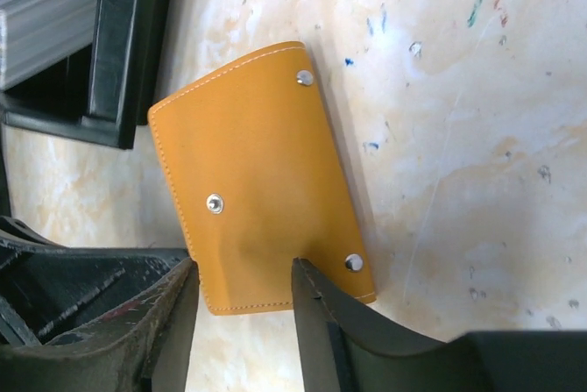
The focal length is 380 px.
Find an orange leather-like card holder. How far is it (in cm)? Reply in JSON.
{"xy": [244, 142], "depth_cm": 15.8}
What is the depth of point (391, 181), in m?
0.138
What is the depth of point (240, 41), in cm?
18.6
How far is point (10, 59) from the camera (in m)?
0.230
